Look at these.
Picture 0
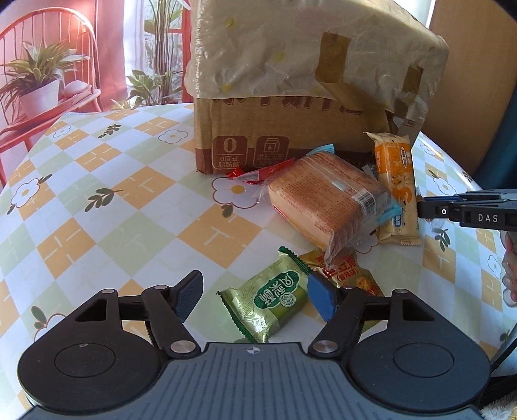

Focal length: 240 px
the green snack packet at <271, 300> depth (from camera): 159 mm.
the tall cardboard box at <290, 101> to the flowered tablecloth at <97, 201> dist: 227 mm.
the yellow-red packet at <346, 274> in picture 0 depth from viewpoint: 187 mm.
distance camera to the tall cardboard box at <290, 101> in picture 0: 211 mm.
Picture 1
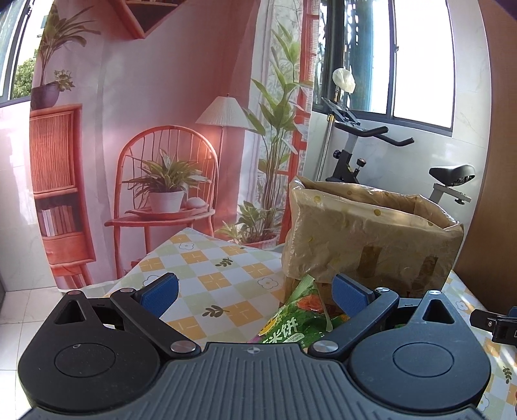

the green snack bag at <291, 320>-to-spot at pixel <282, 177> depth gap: 923 mm.
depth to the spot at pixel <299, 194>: 338 mm.
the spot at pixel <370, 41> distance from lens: 1338 mm.
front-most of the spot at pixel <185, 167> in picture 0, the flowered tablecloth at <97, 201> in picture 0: The flowered tablecloth at <97, 201> in picture 0.
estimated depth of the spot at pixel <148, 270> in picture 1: 497 mm.
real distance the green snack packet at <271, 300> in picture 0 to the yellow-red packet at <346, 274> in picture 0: 71 mm.
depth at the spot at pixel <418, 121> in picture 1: 1202 mm.
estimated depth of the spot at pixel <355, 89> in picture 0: 203 mm.
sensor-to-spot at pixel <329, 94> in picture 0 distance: 203 mm.
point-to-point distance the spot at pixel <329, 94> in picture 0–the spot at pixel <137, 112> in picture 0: 340 mm.
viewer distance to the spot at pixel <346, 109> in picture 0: 224 mm.
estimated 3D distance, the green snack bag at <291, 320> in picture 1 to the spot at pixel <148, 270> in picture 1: 368 mm.
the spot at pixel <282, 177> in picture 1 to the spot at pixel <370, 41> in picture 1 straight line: 1405 mm.
